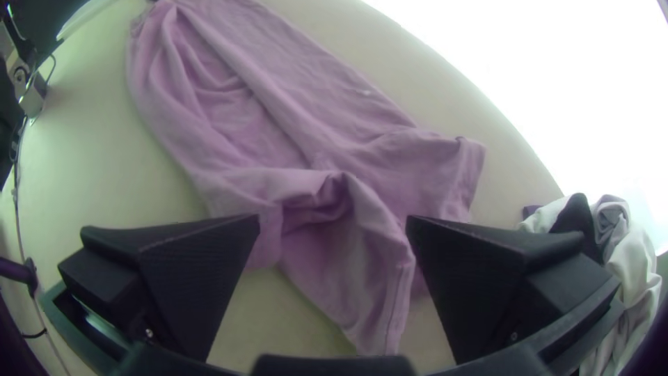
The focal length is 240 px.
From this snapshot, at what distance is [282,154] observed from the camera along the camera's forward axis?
217 millimetres

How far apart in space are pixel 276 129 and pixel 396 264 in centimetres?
16.4

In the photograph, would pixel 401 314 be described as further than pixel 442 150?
No

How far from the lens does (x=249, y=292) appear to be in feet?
0.524

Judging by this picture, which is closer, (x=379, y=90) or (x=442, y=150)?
(x=442, y=150)

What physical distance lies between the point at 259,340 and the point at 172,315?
141mm

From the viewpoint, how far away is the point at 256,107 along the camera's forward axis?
234mm

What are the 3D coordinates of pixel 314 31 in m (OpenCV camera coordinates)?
(-0.029, -0.186, 0.312)

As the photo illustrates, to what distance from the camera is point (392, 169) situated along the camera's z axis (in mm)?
213

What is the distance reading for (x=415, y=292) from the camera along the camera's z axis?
0.179 m

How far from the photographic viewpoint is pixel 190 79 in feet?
0.787

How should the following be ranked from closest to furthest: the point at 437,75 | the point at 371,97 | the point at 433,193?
1. the point at 433,193
2. the point at 371,97
3. the point at 437,75

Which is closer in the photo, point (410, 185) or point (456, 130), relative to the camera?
point (410, 185)

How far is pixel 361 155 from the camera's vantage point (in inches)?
8.56

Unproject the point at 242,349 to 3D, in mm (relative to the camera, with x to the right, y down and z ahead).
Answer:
(-74, 152, 135)

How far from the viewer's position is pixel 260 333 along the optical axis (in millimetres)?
146

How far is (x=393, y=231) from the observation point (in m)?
0.135

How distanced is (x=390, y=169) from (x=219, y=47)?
0.869 ft

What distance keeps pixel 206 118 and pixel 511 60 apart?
530 mm

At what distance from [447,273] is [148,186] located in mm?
244

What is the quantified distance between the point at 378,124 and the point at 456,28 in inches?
13.64

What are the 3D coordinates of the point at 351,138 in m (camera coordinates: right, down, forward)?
(0.017, -0.021, 0.235)

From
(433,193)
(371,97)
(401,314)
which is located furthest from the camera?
(371,97)
